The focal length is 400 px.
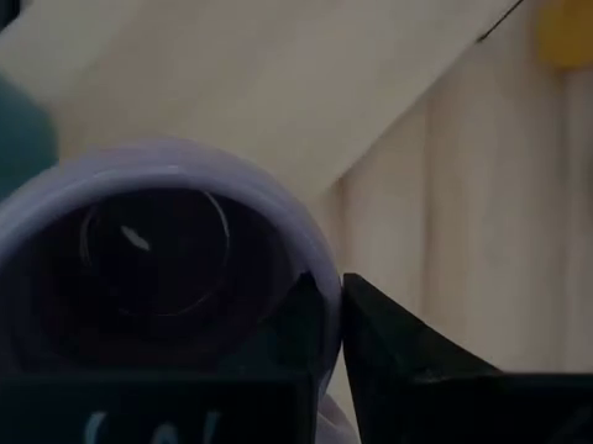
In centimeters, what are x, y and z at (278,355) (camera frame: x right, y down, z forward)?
(-0.3, 2.1, 6.3)

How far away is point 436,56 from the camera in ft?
0.724

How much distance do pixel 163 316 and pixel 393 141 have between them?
27.3 centimetres

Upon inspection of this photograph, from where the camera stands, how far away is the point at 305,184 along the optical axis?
0.213 metres

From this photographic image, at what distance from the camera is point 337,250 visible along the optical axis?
362 mm

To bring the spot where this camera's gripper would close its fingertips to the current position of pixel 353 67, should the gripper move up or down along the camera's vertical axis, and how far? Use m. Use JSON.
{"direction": "up", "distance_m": 0.105}

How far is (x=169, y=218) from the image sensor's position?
0.168 meters

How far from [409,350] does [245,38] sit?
7.95 inches

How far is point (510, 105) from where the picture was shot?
37.8 centimetres

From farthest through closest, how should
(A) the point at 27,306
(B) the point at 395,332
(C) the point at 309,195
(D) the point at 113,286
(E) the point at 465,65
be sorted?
1. (E) the point at 465,65
2. (C) the point at 309,195
3. (D) the point at 113,286
4. (A) the point at 27,306
5. (B) the point at 395,332

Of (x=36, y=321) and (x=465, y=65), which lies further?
(x=465, y=65)

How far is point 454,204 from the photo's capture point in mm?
370

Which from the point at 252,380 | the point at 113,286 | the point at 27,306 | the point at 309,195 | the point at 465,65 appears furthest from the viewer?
the point at 465,65

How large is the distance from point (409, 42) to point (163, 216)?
0.162 m

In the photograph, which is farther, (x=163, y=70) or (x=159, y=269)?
(x=163, y=70)

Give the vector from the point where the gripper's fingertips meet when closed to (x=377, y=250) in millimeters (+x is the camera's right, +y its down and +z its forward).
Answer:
(63, 6, 255)

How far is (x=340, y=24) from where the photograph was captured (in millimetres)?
221

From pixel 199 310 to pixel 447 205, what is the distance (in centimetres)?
27.4

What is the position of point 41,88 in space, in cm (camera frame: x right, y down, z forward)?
(-13.8, -7.2, 21.6)

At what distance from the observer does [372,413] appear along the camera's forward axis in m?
0.075

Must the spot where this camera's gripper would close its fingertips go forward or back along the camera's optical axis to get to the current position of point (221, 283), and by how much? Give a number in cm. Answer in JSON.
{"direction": "forward", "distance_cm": 6.8}

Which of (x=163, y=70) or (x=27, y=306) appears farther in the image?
(x=163, y=70)

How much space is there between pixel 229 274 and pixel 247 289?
0.014 meters

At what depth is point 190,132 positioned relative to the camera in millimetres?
215

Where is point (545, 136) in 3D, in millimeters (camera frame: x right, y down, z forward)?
(238, -82, 378)

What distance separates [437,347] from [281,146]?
0.539 ft

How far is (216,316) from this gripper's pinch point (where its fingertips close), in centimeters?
7.7
